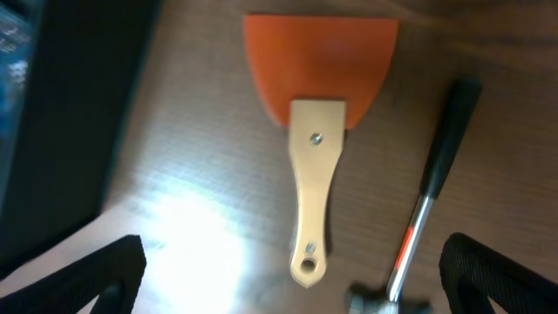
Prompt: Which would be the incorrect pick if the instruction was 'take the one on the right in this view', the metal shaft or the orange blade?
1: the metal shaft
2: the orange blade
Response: 2

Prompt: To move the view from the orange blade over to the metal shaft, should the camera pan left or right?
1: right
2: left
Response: 1

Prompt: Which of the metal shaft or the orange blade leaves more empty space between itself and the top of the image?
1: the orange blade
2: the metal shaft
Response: 2

